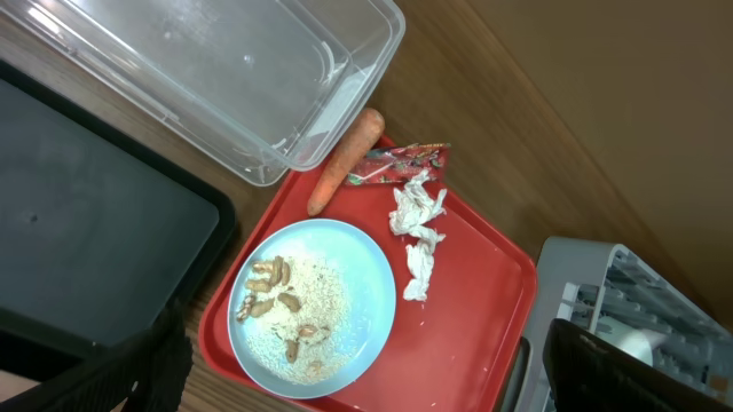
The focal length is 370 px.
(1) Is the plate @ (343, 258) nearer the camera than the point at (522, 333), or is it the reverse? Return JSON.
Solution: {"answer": "plate @ (343, 258)"}
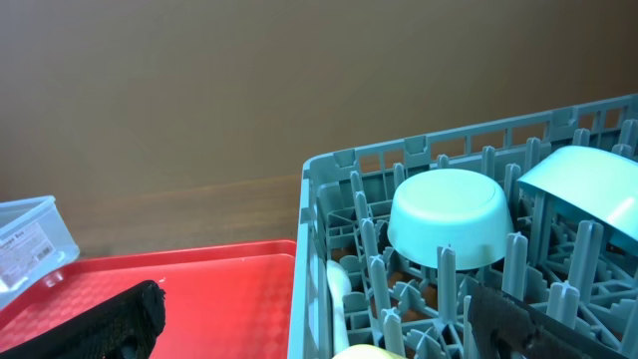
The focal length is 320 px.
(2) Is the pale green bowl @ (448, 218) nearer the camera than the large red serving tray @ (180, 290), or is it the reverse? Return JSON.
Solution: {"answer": "pale green bowl"}
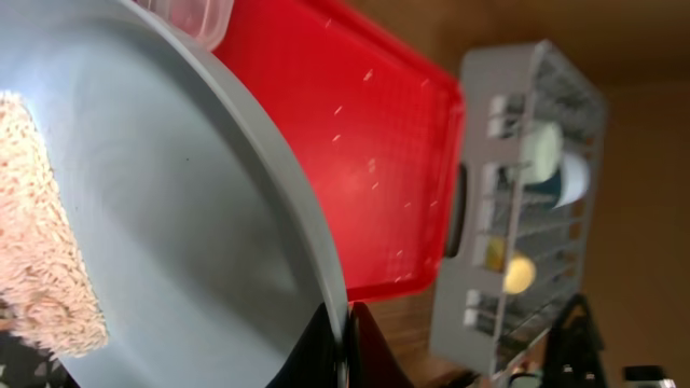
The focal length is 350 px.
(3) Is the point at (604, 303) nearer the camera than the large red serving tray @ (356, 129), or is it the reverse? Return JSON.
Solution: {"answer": "large red serving tray @ (356, 129)"}
